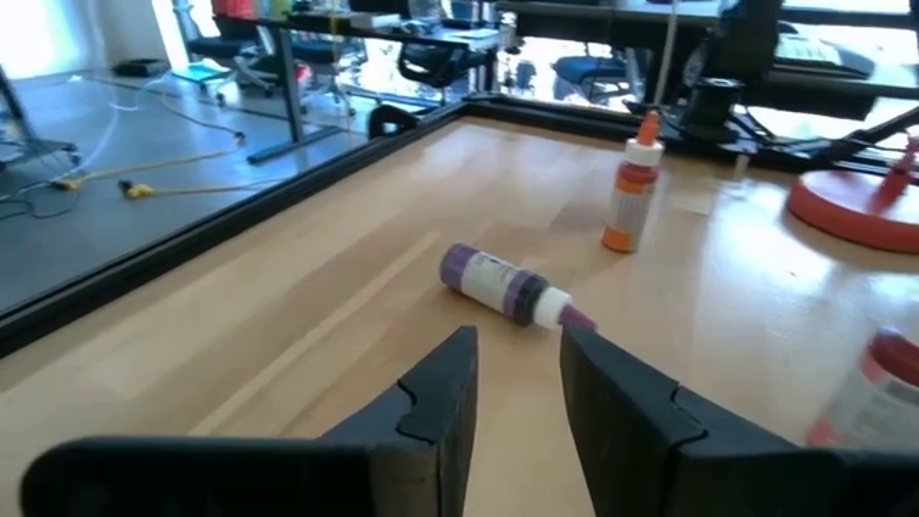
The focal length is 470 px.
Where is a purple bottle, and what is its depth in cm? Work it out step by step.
Pixel: (503, 285)
Edges: (506, 316), (529, 271)
Size in pixels = √((529 − 506)² + (316 − 271)²) = 51 px
Physical size ≈ 3.5 cm
Distance from the camera = focal length × physical size / size in pixels = 470 × 3.5 / 51 = 32.3 cm
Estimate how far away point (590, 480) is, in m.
0.09
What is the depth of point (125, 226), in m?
2.09
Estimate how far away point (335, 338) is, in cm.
31.2
